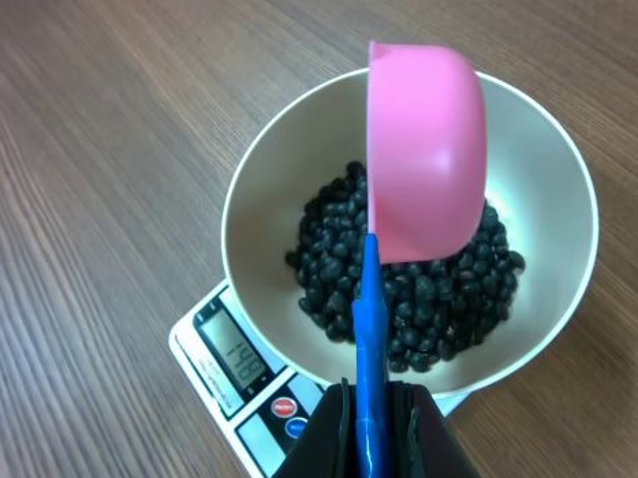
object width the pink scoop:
33 mm
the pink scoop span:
64 mm
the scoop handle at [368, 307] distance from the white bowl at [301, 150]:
172 mm
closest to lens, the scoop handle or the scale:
The scoop handle
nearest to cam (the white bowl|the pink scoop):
The pink scoop
